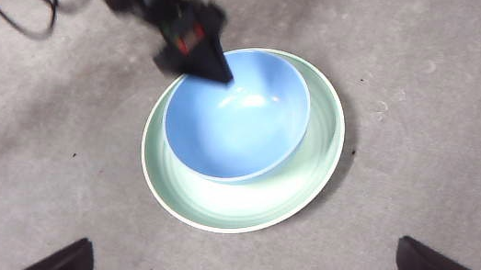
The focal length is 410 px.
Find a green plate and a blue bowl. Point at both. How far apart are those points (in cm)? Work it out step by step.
Green plate: at (250, 205), depth ≈ 39.0 cm
Blue bowl: at (232, 131), depth ≈ 42.7 cm
Gap across the image ≈ 7.4 cm
Depth gap = 42.7 - 39.0 = 3.7 cm
Distance = sqrt(gap across the image^2 + depth gap^2) = sqrt(7.4^2 + 3.7^2) = 8.3 cm
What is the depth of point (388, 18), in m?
0.45
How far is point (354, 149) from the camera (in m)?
0.39
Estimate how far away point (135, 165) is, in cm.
43.9
